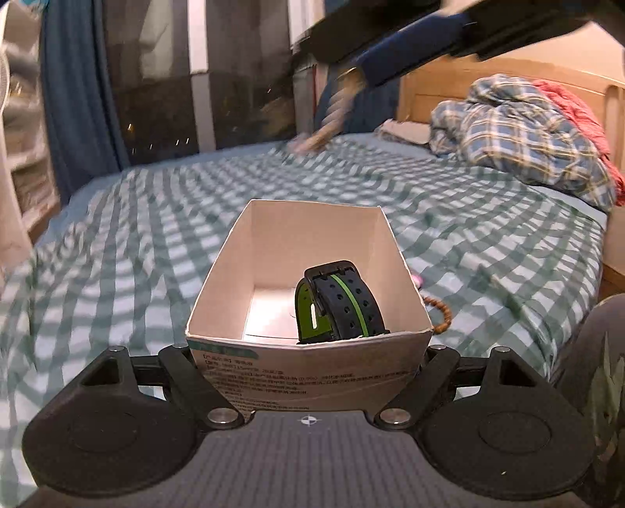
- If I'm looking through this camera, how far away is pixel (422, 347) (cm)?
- 9.1 centimetres.
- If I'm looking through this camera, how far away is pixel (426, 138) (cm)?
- 139.3 centimetres.
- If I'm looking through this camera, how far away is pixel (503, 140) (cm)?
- 79.8 centimetres.
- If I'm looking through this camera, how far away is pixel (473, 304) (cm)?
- 30.4 centimetres.
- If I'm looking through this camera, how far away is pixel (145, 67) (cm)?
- 128.6 centimetres.
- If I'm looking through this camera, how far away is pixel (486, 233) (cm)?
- 46.5 centimetres.
